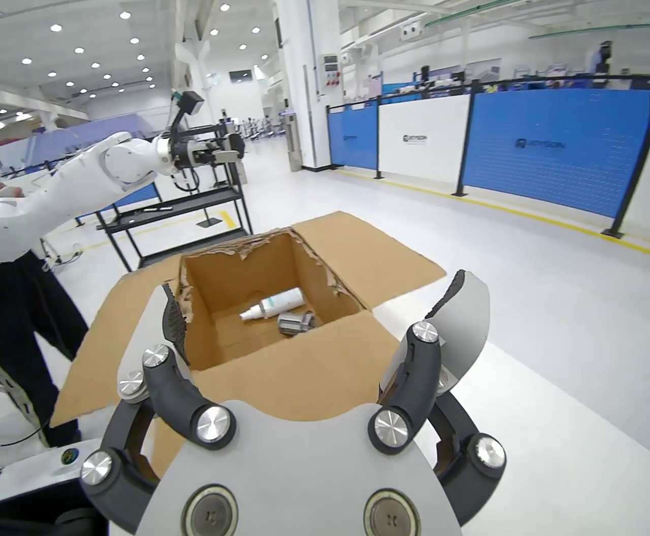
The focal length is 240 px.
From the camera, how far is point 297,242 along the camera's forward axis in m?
0.490

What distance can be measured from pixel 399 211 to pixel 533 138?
1375 millimetres

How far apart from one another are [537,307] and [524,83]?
7.055ft

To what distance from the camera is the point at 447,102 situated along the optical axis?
8.632 feet

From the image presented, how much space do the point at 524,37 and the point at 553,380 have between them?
5841mm

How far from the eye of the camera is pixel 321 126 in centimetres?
441.0

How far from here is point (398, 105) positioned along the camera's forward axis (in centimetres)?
318.7

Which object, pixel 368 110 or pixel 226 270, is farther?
pixel 368 110

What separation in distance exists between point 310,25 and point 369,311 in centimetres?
504.4

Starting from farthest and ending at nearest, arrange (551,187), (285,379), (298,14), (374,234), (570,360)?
(298,14) → (551,187) → (570,360) → (374,234) → (285,379)

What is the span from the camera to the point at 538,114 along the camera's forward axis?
1.962 meters

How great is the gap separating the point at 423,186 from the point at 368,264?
3642 mm

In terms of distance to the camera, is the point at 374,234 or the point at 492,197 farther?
the point at 492,197

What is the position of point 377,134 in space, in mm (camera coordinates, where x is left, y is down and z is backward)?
(-1093, -2007, -3669)

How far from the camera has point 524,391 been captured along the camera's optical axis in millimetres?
327

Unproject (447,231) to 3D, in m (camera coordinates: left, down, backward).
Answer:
(-1.297, -0.319, -2.201)

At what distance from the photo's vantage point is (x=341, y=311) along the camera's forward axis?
14.33 inches

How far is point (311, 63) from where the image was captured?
152.31 inches

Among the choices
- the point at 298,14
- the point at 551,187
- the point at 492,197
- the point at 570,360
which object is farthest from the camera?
the point at 298,14

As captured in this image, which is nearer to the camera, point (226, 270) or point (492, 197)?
point (226, 270)

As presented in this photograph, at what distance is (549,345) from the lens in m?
1.095

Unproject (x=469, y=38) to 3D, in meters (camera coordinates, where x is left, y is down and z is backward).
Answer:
(-3.225, -4.438, -4.303)

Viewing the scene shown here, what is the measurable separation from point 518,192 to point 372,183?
1952 millimetres
